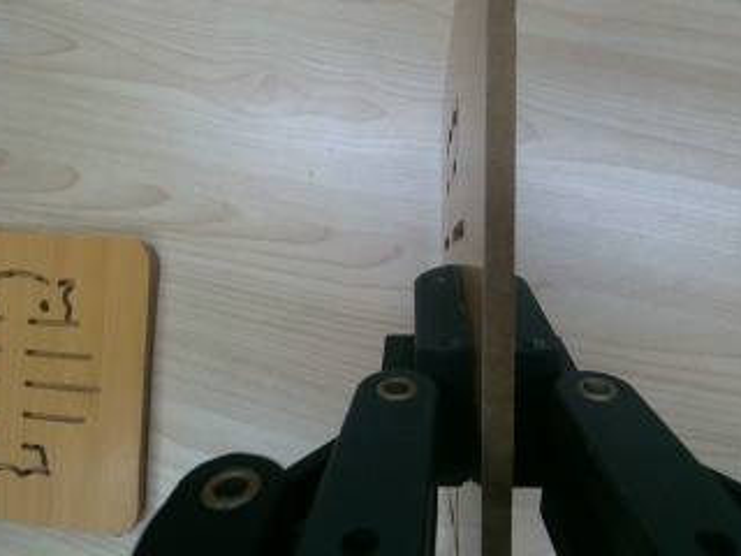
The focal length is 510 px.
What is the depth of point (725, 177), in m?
0.205
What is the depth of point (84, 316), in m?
0.236
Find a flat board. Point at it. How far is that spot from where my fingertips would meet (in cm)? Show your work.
Where the fingertips would meet: pixel (464, 307), depth ≈ 11.2 cm
Flat board: pixel (40, 371), depth ≈ 23.9 cm
Forward = object depth - fingertip depth = 23.9 - 11.2 = 12.7 cm
Right of the fingertips ≈ -19.3 cm
Down from the fingertips ≈ 3.9 cm
Distance = √(forward² + right² + down²) = √(12.7² + (-19.3)² + 3.9²) = 23.4 cm
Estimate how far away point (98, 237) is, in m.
0.235
